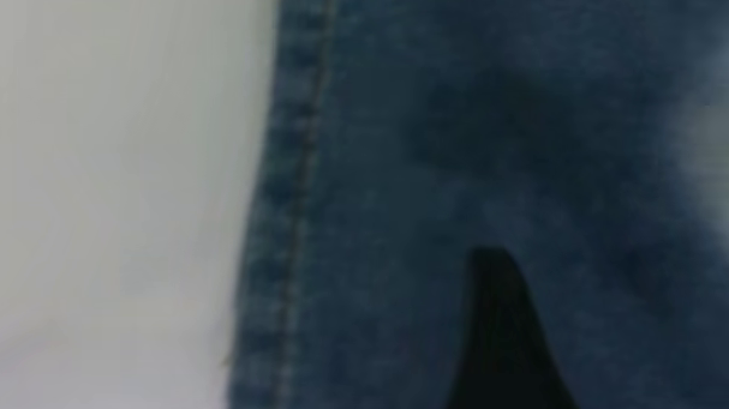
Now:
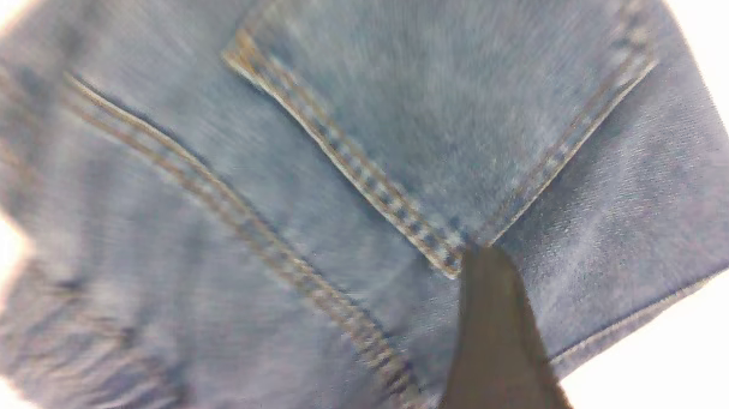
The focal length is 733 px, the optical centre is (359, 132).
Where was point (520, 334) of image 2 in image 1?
on the gripper
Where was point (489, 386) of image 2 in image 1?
on the gripper
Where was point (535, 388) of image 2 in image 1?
on the gripper
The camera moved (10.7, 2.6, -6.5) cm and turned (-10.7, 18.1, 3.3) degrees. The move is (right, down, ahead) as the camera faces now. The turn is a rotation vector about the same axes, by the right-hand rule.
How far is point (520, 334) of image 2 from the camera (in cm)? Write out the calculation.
Match in image 1: it moves with the camera, so can't triangulate
Depth ≈ 9.8 cm
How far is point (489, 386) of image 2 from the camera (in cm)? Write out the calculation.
Match in image 1: it moves with the camera, so can't triangulate
Depth ≈ 8.5 cm
